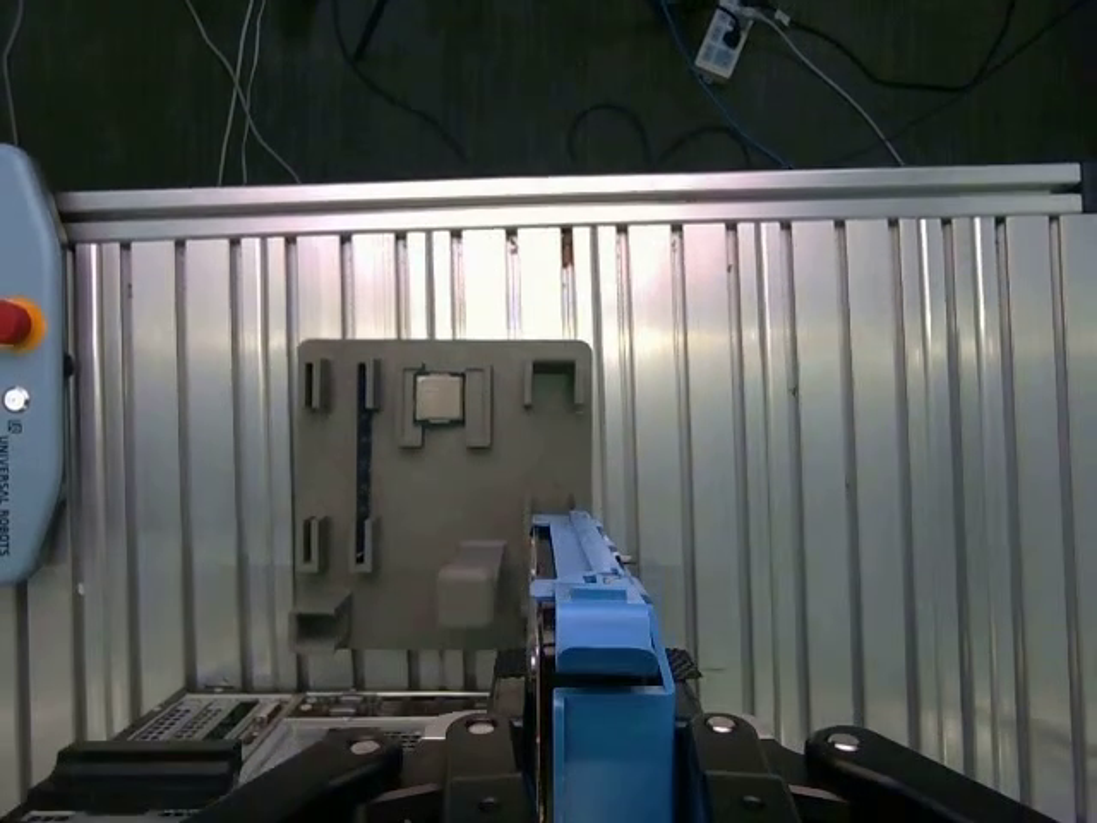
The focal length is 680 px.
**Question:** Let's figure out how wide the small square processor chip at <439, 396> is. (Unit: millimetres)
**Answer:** 33

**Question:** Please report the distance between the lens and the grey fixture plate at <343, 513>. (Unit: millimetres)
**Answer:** 476

